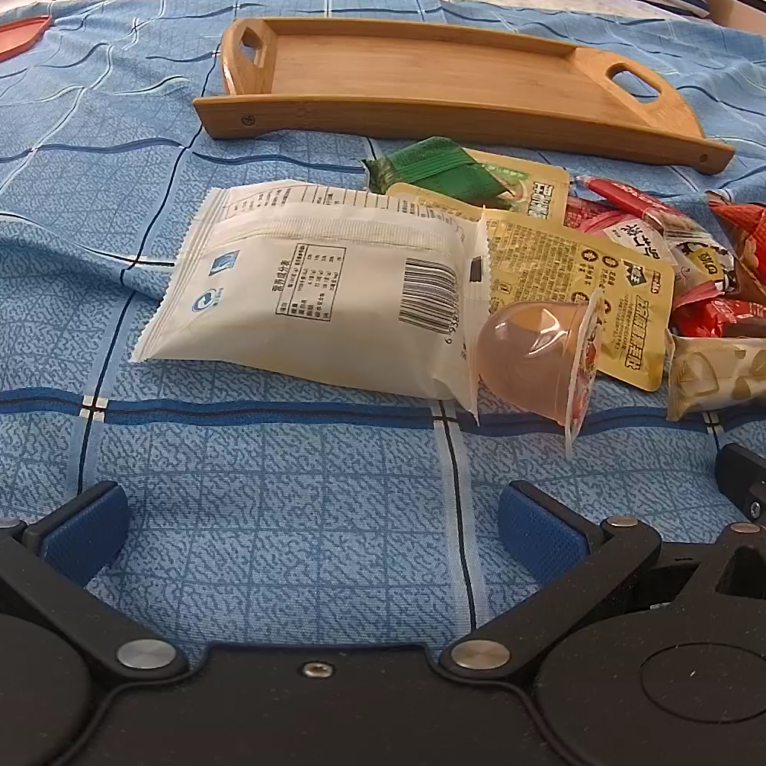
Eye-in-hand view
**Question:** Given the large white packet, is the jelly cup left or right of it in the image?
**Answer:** right

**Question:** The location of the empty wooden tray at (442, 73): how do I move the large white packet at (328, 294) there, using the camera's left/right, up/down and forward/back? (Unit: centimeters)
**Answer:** 9.5 to the right, 20.3 up, 23.5 forward

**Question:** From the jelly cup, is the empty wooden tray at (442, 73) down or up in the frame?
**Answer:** up

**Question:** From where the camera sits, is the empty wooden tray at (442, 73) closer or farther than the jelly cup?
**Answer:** farther

